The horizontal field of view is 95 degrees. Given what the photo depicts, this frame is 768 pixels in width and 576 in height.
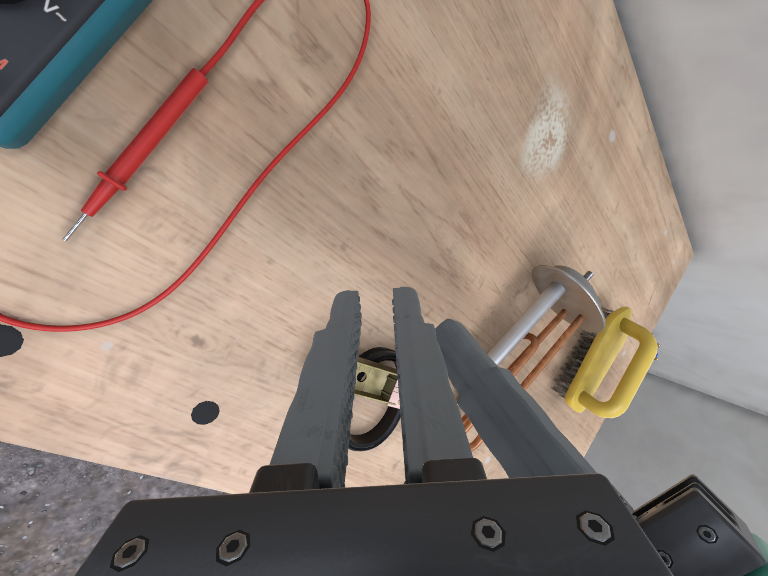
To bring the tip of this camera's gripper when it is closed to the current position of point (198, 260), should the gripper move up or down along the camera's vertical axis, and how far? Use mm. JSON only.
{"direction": "up", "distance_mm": 26}

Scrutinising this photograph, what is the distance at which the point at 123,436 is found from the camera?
0.760 feet

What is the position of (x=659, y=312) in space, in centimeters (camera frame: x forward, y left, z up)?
(62.3, -49.2, -4.4)

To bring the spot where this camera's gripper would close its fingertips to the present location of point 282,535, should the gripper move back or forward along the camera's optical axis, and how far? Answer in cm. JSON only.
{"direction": "back", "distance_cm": 11.6}

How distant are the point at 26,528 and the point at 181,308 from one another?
1.269m

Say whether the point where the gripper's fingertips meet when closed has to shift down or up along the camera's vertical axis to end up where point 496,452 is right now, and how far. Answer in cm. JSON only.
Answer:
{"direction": "down", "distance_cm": 6.6}

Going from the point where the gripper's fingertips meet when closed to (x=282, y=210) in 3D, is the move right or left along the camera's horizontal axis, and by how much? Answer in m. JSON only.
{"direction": "left", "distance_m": 0.070}

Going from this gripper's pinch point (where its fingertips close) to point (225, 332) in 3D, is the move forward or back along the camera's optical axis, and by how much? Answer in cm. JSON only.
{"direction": "forward", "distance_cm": 8.2}

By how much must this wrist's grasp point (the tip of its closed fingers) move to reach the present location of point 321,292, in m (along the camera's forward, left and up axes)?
(0.114, 0.047, 0.004)

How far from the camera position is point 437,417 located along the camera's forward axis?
85mm

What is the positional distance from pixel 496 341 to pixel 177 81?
0.373 meters

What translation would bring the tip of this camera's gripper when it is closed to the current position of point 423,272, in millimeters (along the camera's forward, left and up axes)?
(162, -41, 23)

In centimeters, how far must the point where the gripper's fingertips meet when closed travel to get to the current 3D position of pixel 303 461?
9.8

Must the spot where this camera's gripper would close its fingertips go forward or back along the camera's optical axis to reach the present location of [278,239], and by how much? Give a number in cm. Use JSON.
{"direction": "forward", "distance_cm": 8.7}

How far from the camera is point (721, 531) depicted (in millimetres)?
103

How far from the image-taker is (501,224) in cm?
37.0

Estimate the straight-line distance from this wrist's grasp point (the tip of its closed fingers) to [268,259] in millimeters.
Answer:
122

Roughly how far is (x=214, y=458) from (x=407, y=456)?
0.251 metres

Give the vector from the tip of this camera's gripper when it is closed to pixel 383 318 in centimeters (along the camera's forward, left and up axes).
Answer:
(15.0, -0.3, -2.0)

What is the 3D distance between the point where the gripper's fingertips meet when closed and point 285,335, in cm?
13.2
